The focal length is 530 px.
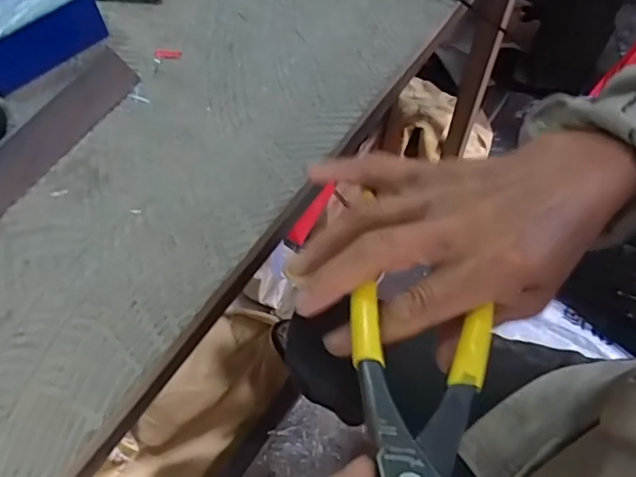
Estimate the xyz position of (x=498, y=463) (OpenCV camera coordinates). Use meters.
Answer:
(0.156, 0.195, 0.474)

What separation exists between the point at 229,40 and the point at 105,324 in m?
0.27

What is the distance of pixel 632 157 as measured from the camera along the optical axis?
26.9 cm

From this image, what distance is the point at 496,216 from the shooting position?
232 millimetres

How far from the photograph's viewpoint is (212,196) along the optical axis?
14.77 inches

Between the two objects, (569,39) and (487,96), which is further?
(487,96)

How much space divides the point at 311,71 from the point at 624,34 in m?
1.45

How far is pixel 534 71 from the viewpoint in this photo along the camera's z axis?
4.254ft

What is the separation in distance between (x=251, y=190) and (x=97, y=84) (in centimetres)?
16.1

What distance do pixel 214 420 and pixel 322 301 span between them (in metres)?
0.80

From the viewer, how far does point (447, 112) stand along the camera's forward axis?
1.12m

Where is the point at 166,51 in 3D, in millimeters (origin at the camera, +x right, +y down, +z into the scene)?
(-133, -164, 450)

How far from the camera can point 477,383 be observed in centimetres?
21.0

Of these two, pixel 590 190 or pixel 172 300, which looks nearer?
pixel 590 190

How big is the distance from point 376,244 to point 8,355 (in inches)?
9.71

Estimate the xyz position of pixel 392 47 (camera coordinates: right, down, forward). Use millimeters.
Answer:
(63, -163, 443)

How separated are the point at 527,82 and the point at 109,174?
1202mm

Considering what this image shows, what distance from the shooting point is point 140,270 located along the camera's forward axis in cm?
34.7

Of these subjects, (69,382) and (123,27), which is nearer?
(69,382)

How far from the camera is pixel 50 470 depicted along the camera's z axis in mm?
290

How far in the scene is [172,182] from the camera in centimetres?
38.2

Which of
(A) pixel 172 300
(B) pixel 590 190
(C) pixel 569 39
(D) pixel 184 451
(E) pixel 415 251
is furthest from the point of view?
(C) pixel 569 39

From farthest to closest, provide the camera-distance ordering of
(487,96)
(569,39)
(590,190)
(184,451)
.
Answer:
1. (487,96)
2. (569,39)
3. (184,451)
4. (590,190)
